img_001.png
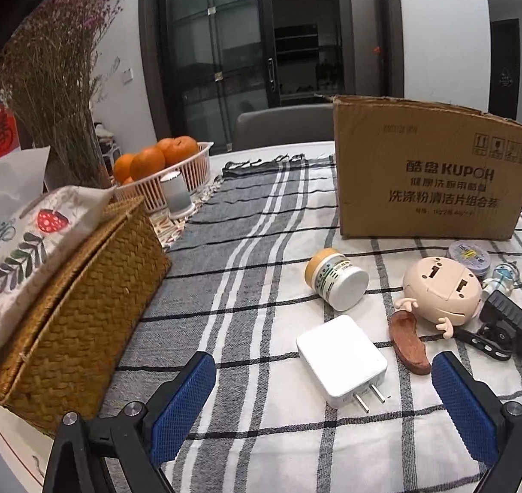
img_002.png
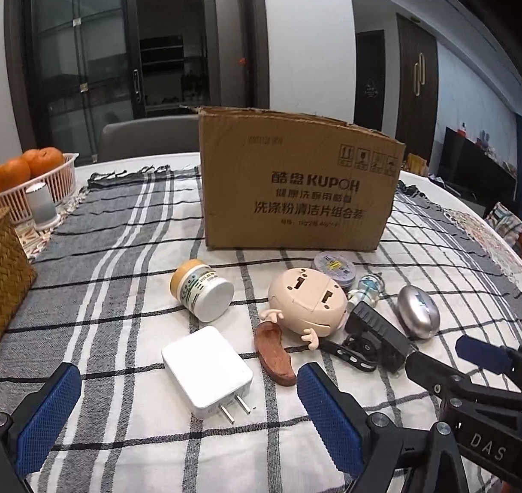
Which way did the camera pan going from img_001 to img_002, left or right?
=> Right
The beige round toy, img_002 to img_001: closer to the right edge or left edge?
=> Right edge
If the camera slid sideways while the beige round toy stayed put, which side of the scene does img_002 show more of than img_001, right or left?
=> Right
